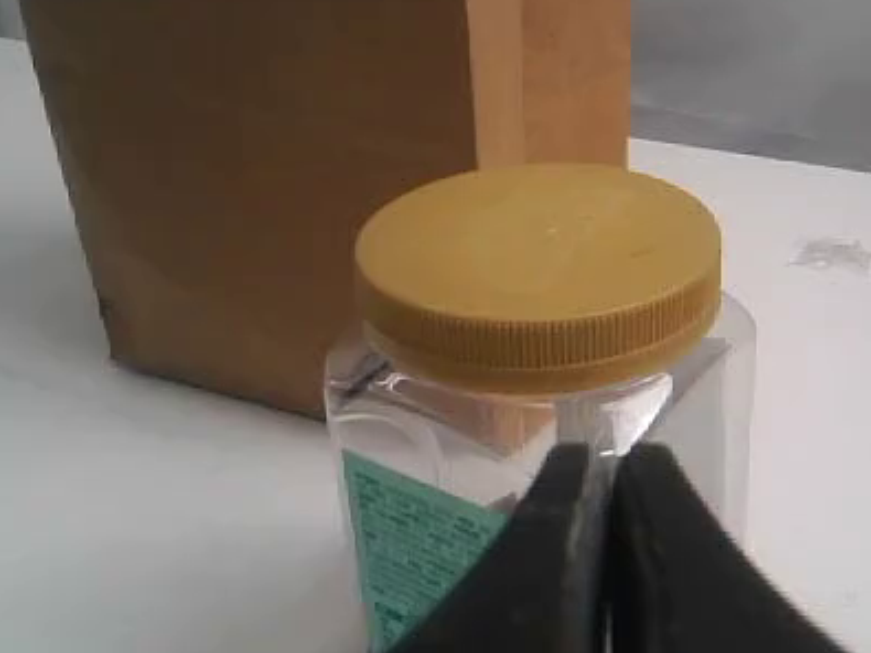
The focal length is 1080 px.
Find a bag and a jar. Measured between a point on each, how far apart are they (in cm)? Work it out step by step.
Bag: at (267, 80), depth ≈ 40.1 cm
Jar: at (541, 345), depth ≈ 23.6 cm
Difference in the image plane ≈ 13.9 cm
Depth difference = 40.1 - 23.6 = 16.5 cm
Straight-line distance = sqrt(difference in the image plane^2 + depth difference^2) = sqrt(13.9^2 + 16.5^2) = 21.6 cm
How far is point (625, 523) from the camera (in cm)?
9.9
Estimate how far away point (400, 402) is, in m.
0.26
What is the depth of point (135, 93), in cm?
43.1
